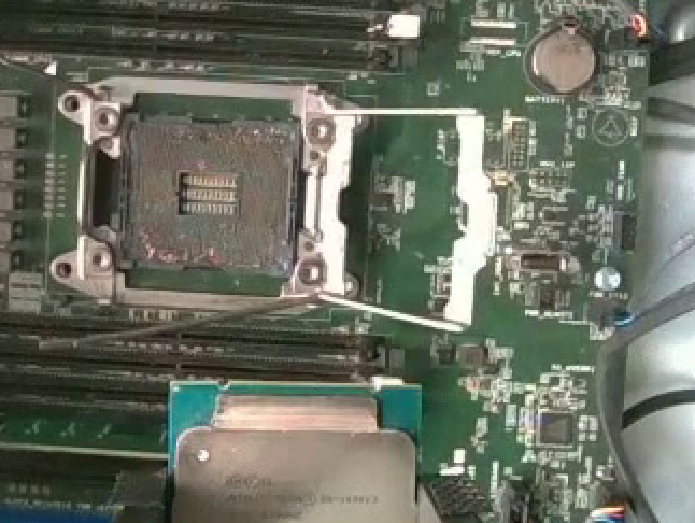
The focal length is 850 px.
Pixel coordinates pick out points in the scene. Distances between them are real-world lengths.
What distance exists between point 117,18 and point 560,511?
224mm

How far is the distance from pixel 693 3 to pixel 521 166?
0.088 metres

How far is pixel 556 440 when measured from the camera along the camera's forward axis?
30.4cm

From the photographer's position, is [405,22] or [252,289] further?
[252,289]

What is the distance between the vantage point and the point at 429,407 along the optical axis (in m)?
0.299

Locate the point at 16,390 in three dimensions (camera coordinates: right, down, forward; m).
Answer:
(-0.112, 0.044, 0.281)

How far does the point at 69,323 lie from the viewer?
282mm

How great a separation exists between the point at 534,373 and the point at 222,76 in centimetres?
14.5

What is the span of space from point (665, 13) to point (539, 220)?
0.290 ft

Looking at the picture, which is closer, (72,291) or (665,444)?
(72,291)

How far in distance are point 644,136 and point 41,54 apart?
210mm

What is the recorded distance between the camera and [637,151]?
295 millimetres

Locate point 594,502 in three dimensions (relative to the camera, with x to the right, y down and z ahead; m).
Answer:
(0.082, 0.081, 0.307)

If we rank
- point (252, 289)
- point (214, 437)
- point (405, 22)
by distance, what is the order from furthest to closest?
1. point (252, 289)
2. point (405, 22)
3. point (214, 437)

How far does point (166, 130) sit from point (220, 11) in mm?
43

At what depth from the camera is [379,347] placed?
0.288 meters

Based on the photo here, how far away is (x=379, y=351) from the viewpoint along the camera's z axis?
28.8 cm

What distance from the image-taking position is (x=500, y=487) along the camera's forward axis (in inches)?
11.99

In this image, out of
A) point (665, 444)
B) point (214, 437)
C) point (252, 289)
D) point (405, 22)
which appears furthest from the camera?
point (665, 444)

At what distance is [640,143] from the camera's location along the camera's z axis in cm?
29.5

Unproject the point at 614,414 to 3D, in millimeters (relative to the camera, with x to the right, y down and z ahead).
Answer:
(88, 50, 301)

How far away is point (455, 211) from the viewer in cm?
29.2

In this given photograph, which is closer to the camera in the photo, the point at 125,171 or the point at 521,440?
the point at 125,171
